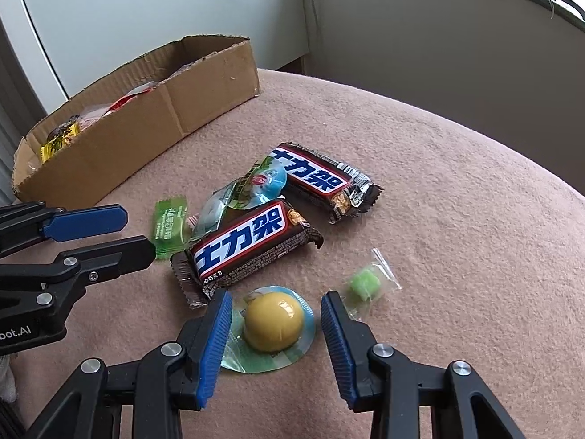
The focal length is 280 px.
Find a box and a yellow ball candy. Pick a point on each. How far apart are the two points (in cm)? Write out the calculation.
Box: pixel (205, 76), depth ≈ 20.9 cm
Yellow ball candy: pixel (272, 315), depth ≈ 11.3 cm
Difference in the image plane ≈ 18.0 cm
Depth difference = 20.9 - 11.3 = 9.6 cm
Total distance = sqrt(difference in the image plane^2 + depth difference^2) = sqrt(18.0^2 + 9.6^2) = 20.4 cm
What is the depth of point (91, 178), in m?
0.186
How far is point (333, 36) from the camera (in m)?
0.589
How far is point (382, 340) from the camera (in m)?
0.114
